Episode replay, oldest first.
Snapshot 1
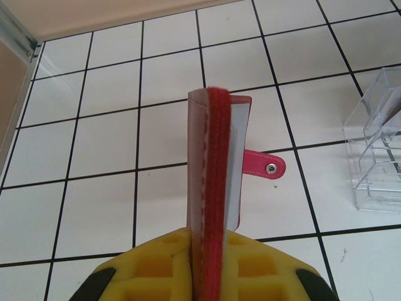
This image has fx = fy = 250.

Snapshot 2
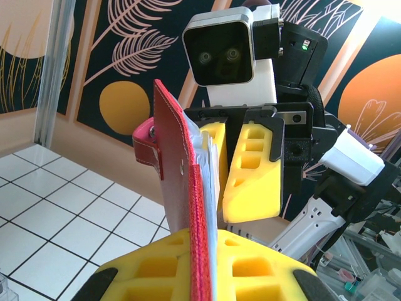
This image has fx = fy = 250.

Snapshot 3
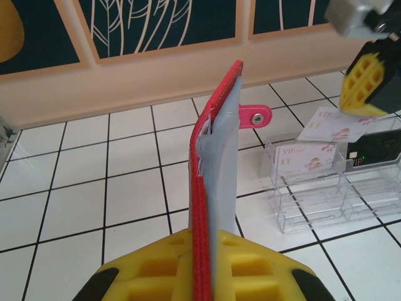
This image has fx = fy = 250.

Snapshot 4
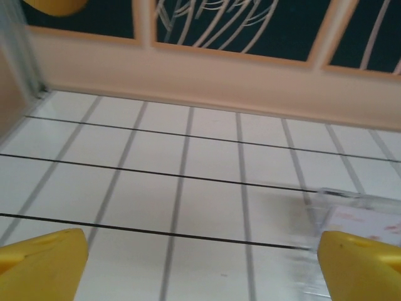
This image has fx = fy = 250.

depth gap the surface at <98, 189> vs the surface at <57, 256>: 11.2 in
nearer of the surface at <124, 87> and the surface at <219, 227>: the surface at <219, 227>
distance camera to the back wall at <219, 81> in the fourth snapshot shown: 21.3 in
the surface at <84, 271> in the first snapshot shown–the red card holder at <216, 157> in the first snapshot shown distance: 11.4 in
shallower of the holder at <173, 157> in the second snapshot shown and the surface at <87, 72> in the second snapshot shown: the holder at <173, 157> in the second snapshot shown
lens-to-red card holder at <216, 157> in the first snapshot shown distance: 2.1 in
